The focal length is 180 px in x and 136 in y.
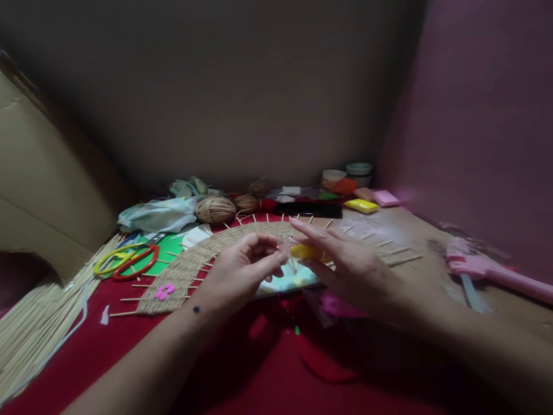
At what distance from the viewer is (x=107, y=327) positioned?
0.219m

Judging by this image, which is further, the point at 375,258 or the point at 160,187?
the point at 160,187

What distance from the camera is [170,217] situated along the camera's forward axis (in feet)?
1.290

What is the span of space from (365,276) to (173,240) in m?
0.373

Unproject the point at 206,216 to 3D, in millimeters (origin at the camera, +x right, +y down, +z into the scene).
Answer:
(-159, 28, 398)

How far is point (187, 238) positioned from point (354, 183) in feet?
1.502

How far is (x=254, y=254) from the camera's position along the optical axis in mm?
221

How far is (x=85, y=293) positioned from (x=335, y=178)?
24.39 inches

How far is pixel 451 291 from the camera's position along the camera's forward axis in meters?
0.272

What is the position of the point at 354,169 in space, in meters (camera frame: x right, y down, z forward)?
(0.211, -0.139, 0.529)

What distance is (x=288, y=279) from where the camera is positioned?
26.9 cm

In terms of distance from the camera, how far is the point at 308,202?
50.8cm

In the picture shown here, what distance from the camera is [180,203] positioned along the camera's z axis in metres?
0.396

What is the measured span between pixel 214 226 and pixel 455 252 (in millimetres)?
427

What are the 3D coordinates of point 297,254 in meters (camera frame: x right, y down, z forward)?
(0.024, 0.074, 0.222)

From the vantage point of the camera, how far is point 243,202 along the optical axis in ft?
1.499

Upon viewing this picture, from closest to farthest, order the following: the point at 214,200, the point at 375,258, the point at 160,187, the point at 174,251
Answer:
the point at 375,258, the point at 174,251, the point at 214,200, the point at 160,187

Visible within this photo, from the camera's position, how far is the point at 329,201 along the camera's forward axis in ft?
1.665

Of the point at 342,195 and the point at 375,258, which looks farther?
the point at 342,195

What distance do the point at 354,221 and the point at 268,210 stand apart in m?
0.199

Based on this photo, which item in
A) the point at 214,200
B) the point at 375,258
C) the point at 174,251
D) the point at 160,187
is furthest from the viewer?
the point at 160,187

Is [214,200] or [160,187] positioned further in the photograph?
[160,187]

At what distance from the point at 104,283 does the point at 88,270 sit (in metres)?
0.051
